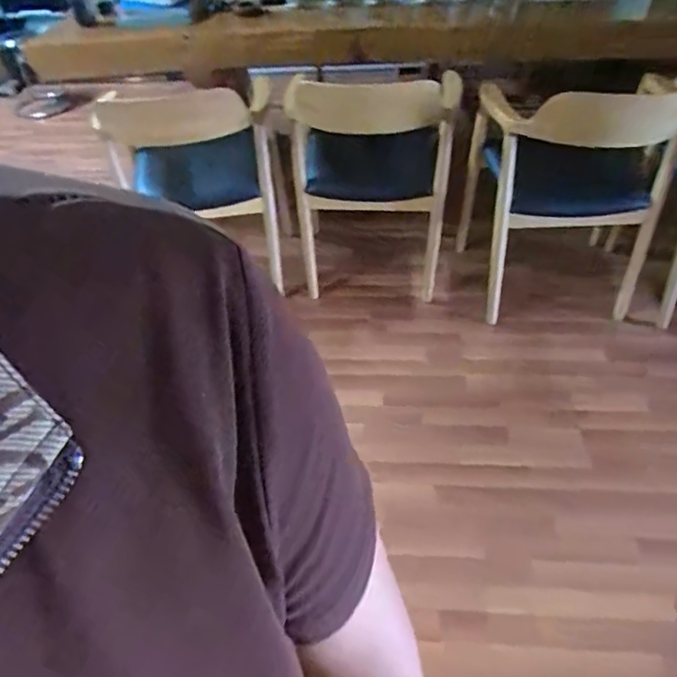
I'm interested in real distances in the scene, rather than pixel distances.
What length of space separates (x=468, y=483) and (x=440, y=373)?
37.7 centimetres

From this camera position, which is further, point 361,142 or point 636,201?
point 361,142

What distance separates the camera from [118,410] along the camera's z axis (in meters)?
0.150

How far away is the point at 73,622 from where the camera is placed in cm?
14.4

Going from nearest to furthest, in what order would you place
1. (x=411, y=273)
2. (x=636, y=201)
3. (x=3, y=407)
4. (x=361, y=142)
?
(x=3, y=407), (x=636, y=201), (x=361, y=142), (x=411, y=273)

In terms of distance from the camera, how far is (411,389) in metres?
1.638

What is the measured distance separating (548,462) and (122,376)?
1491mm

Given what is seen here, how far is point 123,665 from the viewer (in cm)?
14.7

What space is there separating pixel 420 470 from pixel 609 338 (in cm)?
78.8

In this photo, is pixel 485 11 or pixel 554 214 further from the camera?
pixel 485 11

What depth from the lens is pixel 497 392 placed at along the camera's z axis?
5.560 ft

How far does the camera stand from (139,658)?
0.488 ft

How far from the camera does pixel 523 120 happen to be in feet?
4.587

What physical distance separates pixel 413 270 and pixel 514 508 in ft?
3.034

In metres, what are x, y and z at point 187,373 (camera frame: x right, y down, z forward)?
(-0.046, 0.011, 0.158)

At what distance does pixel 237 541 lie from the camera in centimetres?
16.3

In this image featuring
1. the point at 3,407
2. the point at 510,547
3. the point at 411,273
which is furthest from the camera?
the point at 411,273

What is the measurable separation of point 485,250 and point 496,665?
4.822ft

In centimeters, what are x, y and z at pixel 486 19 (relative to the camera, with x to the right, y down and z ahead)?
(59.6, -128.3, 210.6)

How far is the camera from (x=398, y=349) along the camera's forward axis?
1721mm

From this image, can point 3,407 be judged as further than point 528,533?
No

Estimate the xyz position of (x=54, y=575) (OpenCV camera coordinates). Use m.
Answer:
(-0.078, 0.065, 0.143)

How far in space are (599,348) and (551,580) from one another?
30.92 inches
